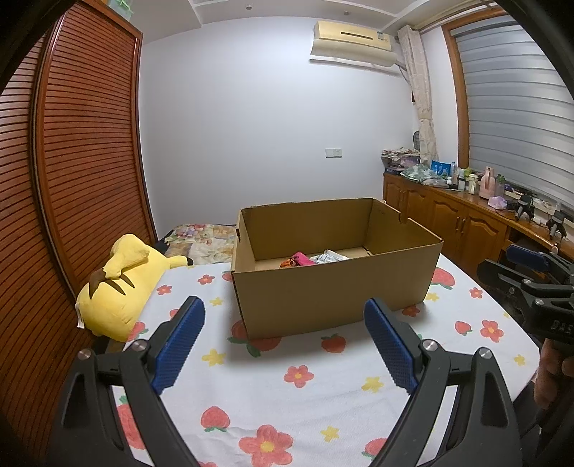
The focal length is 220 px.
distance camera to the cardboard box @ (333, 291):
0.267 meters
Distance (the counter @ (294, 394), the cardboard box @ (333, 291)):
0.137 meters
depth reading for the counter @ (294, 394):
0.209 meters
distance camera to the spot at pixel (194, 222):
2.161 meters
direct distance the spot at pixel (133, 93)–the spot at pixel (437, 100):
2.458 meters
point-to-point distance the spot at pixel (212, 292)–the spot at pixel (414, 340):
0.378 meters
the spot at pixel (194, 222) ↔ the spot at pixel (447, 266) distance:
2.205 meters
